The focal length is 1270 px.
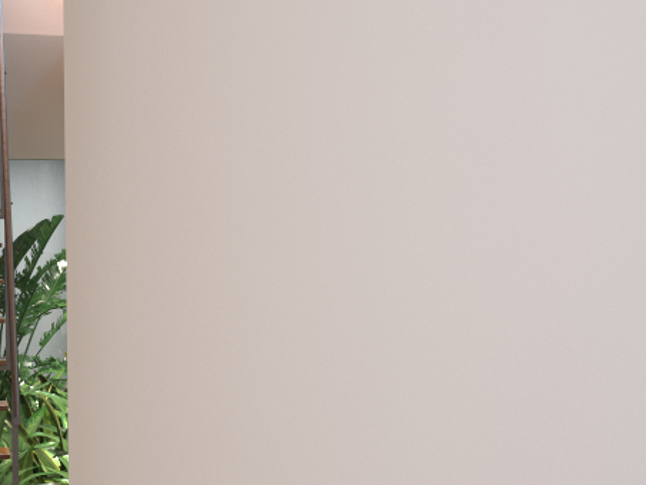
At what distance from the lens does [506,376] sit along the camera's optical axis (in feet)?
1.02

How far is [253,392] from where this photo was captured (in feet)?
1.11

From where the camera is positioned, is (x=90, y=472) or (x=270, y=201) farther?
(x=90, y=472)

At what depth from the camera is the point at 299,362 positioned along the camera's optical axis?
33cm

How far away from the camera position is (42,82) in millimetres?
8595

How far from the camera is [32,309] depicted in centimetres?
727

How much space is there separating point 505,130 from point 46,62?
28.1ft

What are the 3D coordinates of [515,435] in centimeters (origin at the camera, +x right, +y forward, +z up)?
(5, 31, -5)

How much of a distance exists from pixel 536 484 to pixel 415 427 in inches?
1.3

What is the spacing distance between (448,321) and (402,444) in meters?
0.03

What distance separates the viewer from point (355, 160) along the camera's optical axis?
0.33 m

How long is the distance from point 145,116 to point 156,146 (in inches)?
0.4

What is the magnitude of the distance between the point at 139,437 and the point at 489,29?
154 mm

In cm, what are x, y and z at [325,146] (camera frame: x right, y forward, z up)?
(0, 33, 2)

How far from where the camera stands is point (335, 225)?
0.33 meters

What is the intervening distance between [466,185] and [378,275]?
3cm

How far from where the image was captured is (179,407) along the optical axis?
358 millimetres

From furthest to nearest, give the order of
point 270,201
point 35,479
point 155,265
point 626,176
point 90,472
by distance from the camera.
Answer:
1. point 35,479
2. point 90,472
3. point 155,265
4. point 270,201
5. point 626,176

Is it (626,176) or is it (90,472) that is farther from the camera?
(90,472)

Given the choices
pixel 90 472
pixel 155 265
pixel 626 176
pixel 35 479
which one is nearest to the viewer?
pixel 626 176

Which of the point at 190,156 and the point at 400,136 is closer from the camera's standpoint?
the point at 400,136

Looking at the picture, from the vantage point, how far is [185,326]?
1.17 feet

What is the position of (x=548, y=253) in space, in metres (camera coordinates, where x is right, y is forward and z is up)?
(0.06, 0.31, 0.00)
